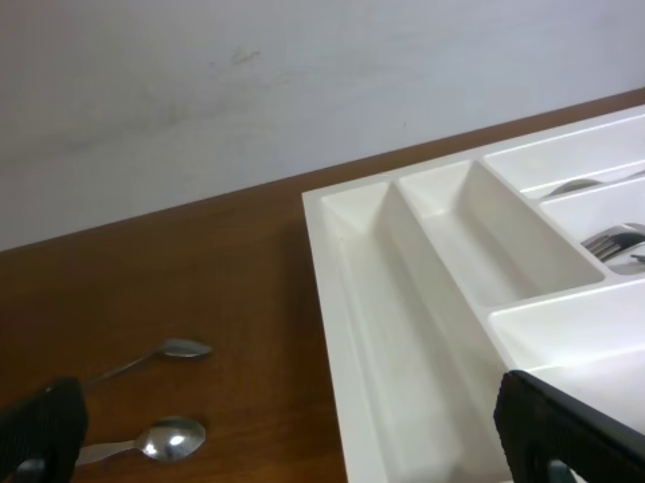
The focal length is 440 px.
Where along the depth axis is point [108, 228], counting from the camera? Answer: About 0.602m
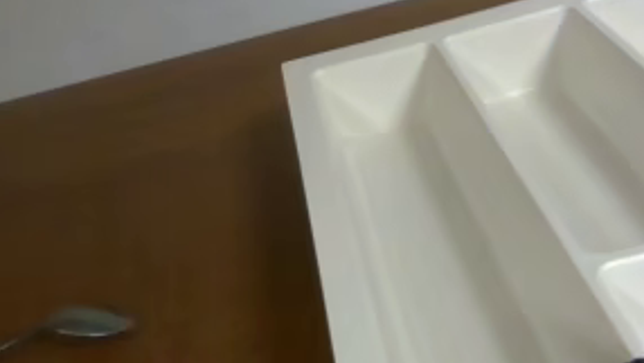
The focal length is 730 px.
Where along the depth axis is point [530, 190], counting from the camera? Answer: About 0.305m
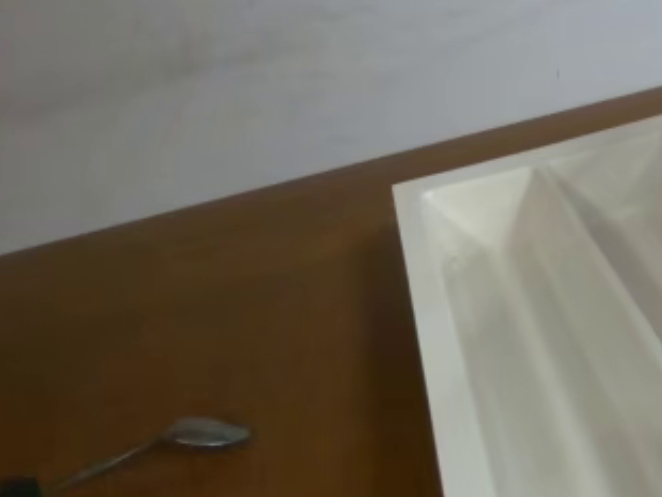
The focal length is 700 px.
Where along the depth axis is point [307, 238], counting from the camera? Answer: About 0.519m
